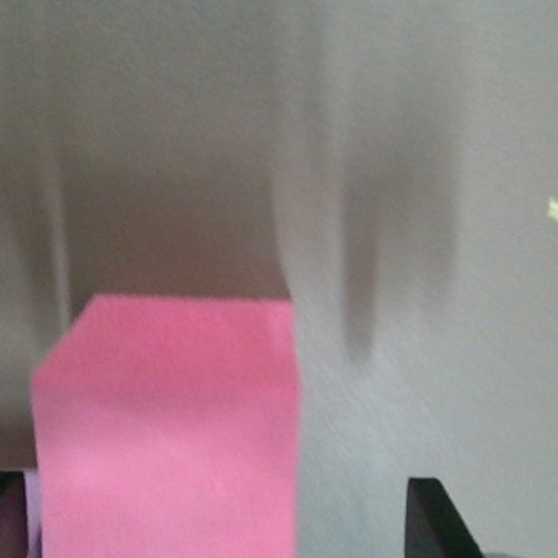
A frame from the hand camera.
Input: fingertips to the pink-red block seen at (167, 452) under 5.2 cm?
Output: Yes.
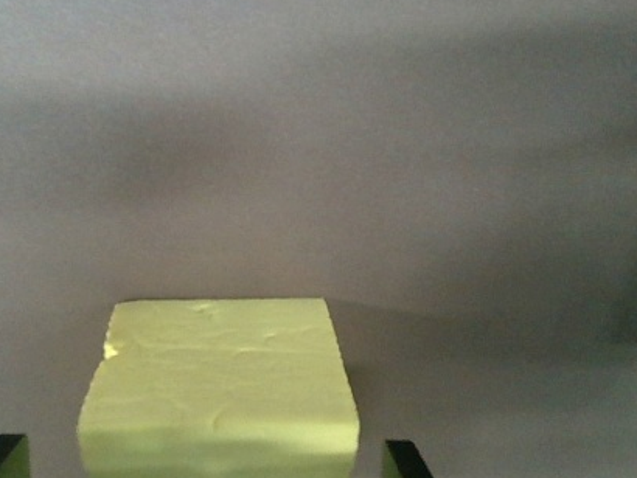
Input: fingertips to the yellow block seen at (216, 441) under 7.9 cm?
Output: Yes.
